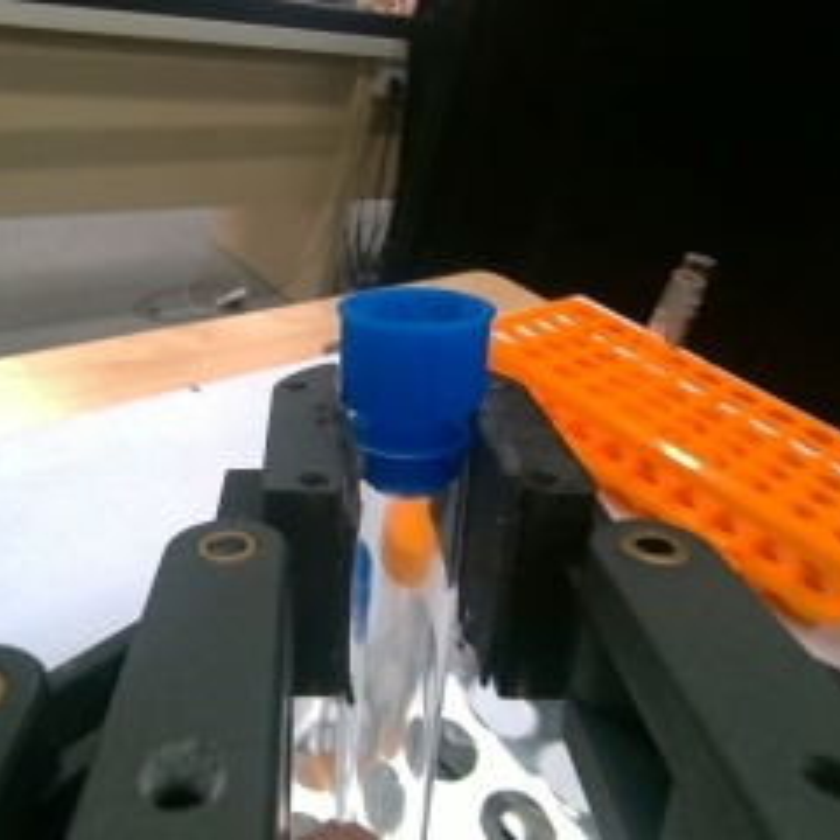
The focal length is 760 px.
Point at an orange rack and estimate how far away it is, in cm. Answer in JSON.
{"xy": [817, 516], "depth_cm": 35.2}
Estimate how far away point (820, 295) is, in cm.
103.8
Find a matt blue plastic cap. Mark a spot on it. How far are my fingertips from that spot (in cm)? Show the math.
Where the fingertips would meet: at (382, 433), depth ≈ 11.2 cm
Matt blue plastic cap: at (414, 330), depth ≈ 8.9 cm
Ahead = object depth - fingertip depth = 8.9 - 11.2 = -2.3 cm
Right of the fingertips ≈ 0.2 cm
Down from the fingertips ≈ -1.2 cm
Distance = sqrt(ahead^2 + right^2 + down^2) = sqrt((-2.3)^2 + 0.2^2 + (-1.2)^2) = 2.6 cm
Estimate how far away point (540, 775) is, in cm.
22.3
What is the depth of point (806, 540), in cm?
33.6
